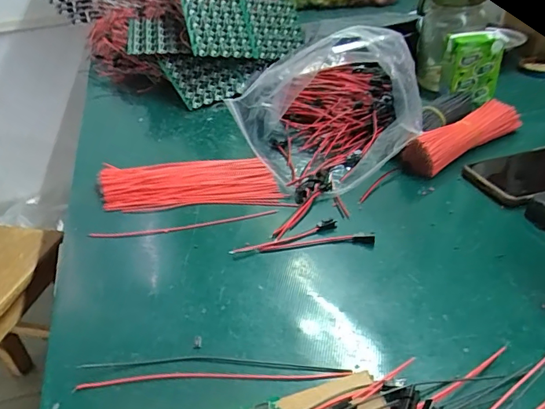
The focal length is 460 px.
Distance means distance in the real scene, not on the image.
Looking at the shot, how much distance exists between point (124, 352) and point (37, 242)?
56.0cm

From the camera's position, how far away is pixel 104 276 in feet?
1.226

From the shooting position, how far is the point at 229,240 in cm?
40.7

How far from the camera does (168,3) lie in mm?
741

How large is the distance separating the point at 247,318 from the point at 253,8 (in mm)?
552

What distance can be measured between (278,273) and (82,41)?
1.071 m

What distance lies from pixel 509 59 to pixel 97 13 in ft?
3.087

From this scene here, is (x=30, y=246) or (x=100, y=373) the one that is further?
(x=30, y=246)

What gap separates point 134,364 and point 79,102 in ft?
3.979

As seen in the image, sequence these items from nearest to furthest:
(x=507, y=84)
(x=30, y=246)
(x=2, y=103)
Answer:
(x=507, y=84) < (x=30, y=246) < (x=2, y=103)

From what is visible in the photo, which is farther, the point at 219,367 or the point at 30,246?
the point at 30,246

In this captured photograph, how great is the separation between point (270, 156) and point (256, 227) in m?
0.136

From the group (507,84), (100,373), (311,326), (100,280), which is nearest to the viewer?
(100,373)

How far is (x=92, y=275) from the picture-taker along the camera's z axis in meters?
0.374

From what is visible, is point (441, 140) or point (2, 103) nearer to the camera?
point (441, 140)

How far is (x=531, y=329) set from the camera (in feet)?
1.038

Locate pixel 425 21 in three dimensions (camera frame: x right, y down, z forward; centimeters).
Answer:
(22.2, -26.5, 66.5)

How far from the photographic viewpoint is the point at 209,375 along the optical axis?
0.962 feet

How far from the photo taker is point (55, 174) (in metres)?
1.516

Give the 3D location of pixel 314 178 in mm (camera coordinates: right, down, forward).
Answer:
(44, -28, 482)

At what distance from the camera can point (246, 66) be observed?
2.338 feet

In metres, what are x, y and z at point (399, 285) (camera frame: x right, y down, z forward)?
(0.098, 0.063, 0.354)

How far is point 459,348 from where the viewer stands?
305mm
